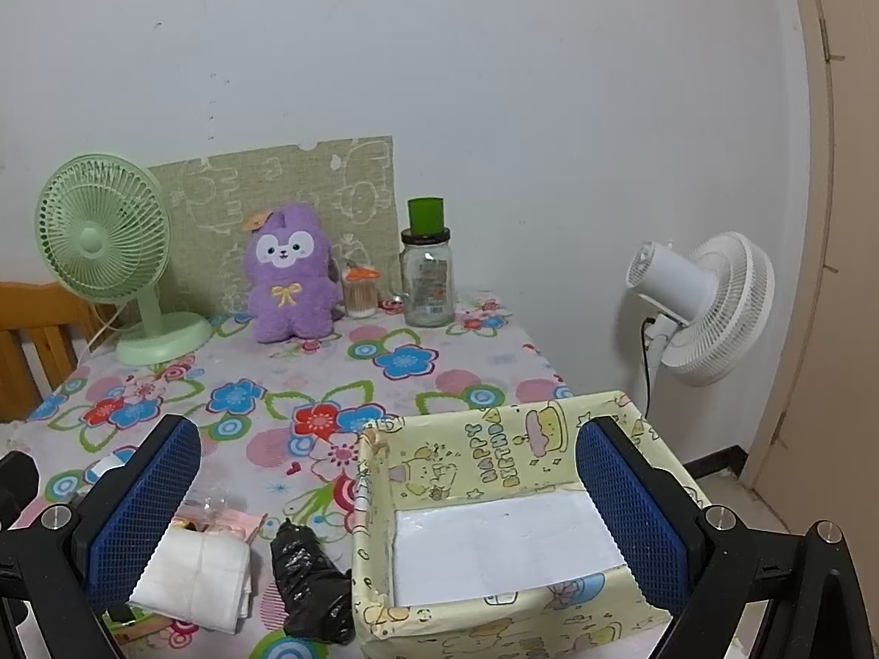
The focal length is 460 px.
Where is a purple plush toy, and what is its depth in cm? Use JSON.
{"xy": [294, 295], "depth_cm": 66.5}
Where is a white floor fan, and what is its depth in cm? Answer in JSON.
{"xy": [715, 295], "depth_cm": 63.5}
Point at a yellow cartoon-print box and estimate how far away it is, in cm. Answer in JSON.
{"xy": [462, 459], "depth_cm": 31.0}
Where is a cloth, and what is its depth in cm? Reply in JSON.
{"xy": [278, 415], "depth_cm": 49.3}
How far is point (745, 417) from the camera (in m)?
1.008
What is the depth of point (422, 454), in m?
0.308
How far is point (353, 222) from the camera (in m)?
0.776
